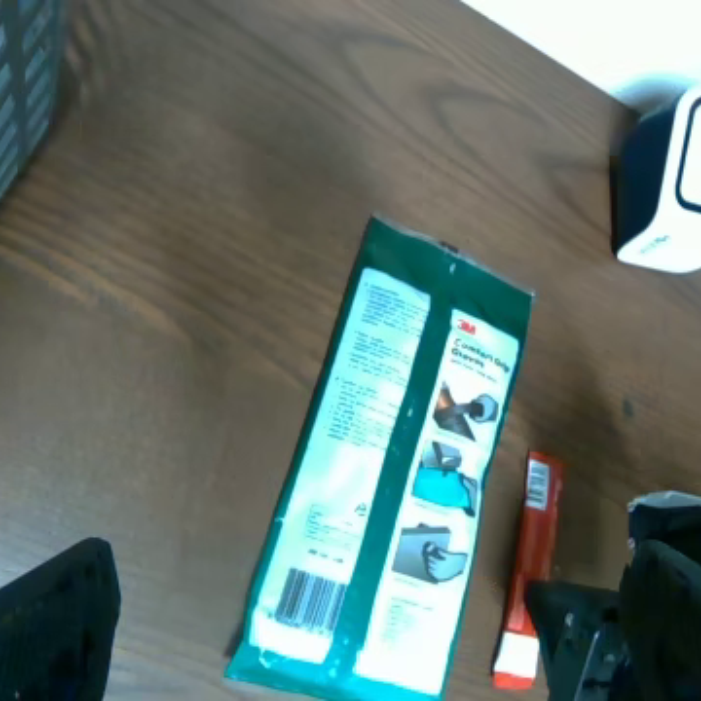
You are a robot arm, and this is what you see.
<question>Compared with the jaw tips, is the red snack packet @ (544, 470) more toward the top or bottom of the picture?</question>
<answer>Top</answer>
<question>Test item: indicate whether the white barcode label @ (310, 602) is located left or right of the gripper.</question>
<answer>Left</answer>
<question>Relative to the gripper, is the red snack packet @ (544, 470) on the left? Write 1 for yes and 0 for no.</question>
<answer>0</answer>
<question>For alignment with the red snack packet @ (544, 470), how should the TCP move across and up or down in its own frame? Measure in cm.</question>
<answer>12.8 centimeters right, 20.3 centimeters down</answer>
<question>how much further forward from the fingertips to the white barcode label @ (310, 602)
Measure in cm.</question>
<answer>~19.4 centimeters</answer>
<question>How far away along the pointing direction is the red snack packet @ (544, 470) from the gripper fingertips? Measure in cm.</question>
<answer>~29.9 centimeters</answer>
